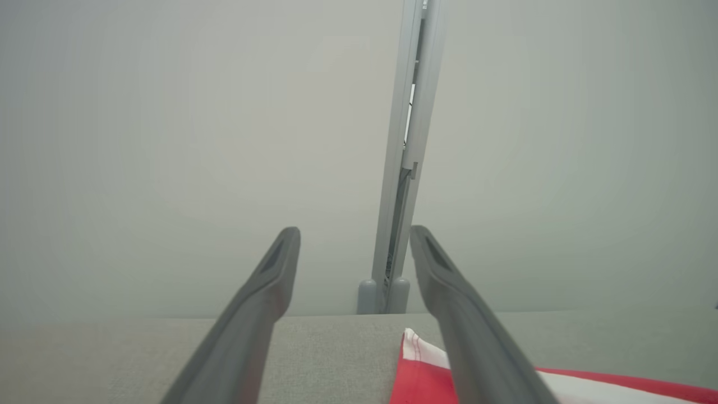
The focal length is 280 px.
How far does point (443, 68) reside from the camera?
17.96 inches

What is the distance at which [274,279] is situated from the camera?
78mm

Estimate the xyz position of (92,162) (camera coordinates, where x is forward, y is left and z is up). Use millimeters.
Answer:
(446, 453, 88)

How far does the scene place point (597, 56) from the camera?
1.532ft

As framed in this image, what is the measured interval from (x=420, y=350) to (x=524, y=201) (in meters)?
0.448

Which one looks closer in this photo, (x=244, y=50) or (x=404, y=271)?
(x=244, y=50)

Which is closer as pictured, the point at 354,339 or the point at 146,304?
the point at 354,339

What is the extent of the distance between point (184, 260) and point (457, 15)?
25.76 inches

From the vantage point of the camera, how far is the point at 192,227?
51.0 cm

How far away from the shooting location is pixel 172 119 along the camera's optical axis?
1.428ft

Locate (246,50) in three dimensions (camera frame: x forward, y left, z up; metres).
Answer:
(0.409, 0.171, 0.248)

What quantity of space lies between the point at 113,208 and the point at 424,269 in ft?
2.002

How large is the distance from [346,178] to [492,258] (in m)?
0.379

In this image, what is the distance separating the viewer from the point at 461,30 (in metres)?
0.435

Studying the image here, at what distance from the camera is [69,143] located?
43.1 cm

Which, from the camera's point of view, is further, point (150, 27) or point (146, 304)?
point (146, 304)

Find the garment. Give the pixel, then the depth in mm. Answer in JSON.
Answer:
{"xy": [417, 373], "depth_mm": 232}

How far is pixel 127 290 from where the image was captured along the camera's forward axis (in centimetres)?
54.8
